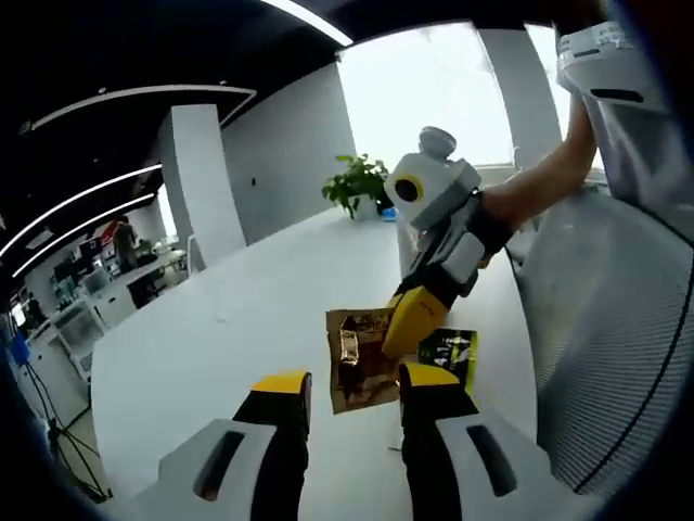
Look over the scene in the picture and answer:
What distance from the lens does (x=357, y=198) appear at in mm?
1089

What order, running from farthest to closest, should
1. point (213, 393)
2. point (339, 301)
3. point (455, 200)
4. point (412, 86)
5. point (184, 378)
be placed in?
1. point (412, 86)
2. point (339, 301)
3. point (184, 378)
4. point (213, 393)
5. point (455, 200)

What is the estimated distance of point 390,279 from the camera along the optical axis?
492mm

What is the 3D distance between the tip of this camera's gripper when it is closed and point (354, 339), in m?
0.009

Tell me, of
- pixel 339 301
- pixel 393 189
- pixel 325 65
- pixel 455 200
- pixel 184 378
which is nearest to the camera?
pixel 455 200

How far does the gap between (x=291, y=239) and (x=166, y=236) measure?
5456 millimetres

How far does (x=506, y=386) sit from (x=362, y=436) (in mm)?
166

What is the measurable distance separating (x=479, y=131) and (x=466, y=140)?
186 millimetres

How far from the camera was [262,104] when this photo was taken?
2.613 meters

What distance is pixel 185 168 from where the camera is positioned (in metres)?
2.047

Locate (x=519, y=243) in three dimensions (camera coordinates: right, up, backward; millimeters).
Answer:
(1198, 117, -1312)

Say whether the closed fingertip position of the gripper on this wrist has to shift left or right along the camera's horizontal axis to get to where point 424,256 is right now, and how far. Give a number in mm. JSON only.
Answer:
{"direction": "right", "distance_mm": 64}

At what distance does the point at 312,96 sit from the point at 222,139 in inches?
73.52

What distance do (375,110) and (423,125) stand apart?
566 mm

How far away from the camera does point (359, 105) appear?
222.0 cm

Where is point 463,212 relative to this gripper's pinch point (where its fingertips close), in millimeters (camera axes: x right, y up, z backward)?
(89, 87, -36)

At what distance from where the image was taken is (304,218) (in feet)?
10.078

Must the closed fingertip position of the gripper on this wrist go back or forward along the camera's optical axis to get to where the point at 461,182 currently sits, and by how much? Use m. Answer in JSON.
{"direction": "forward", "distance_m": 0.034}

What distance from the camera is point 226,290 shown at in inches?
25.14

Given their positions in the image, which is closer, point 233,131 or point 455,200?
point 455,200

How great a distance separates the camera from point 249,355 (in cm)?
33.6

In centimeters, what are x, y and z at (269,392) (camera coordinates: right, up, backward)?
(-3.2, -5.2, -7.5)

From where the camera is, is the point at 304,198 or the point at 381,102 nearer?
the point at 381,102

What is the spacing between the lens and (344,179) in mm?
1075

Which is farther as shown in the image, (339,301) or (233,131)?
(233,131)

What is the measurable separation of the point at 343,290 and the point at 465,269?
0.373m

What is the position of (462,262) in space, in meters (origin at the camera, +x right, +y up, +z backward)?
(0.071, -0.001, -0.135)
